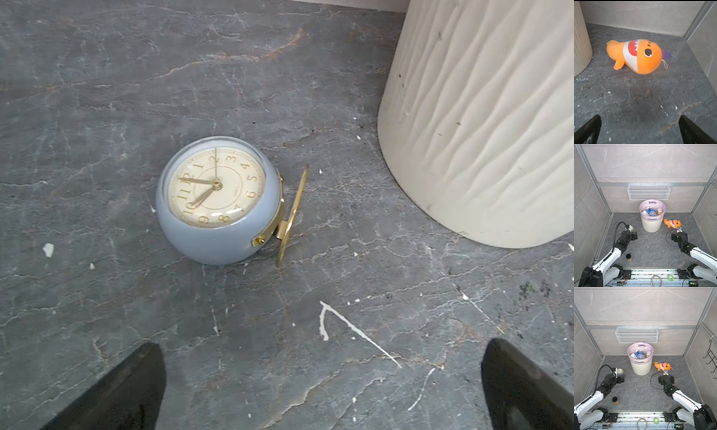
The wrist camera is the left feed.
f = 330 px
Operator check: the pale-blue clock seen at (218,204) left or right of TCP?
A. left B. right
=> A. left
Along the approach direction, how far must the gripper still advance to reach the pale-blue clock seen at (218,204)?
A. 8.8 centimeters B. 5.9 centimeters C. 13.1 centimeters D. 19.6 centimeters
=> C. 13.1 centimeters
